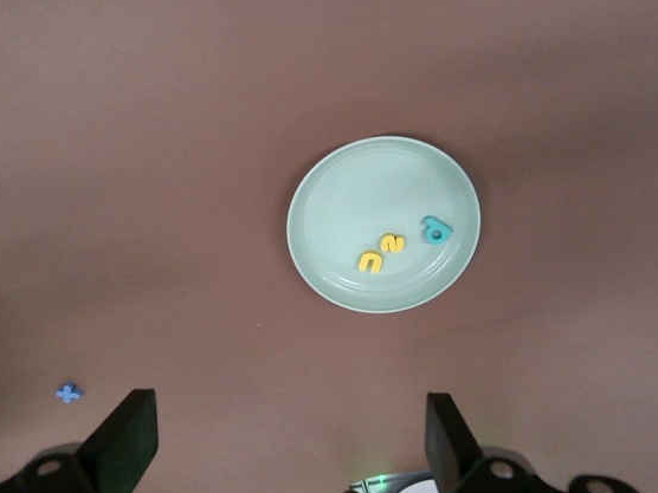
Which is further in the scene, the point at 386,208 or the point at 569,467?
the point at 569,467

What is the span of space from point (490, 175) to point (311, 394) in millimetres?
350

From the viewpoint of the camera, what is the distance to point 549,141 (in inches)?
17.79

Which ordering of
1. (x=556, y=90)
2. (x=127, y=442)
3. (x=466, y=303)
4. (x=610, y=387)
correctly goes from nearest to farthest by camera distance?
(x=127, y=442), (x=556, y=90), (x=466, y=303), (x=610, y=387)

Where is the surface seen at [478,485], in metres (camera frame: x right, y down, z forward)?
(0.033, 0.053, 0.101)

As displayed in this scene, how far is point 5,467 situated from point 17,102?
0.534 metres

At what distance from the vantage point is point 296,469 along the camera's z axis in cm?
66.3

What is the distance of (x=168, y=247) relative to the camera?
0.502 m

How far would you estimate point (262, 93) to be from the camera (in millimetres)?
431

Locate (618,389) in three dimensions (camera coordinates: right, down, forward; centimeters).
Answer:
(37.8, 18.7, 60.0)

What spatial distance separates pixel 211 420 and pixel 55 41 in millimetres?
480

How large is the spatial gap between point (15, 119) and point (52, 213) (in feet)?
0.327

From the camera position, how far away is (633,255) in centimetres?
51.0

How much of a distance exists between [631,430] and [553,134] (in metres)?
0.453

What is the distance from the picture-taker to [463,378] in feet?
1.931

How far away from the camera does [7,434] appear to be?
24.68 inches

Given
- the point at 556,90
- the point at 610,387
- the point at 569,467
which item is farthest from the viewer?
the point at 569,467

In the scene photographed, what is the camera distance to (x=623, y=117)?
442 millimetres

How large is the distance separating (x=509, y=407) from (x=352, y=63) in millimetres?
482

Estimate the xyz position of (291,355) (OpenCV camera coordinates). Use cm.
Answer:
(-4.6, 13.5, 57.0)

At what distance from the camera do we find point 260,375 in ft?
1.916

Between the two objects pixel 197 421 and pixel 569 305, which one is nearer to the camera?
pixel 569 305

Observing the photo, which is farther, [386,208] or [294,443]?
[294,443]
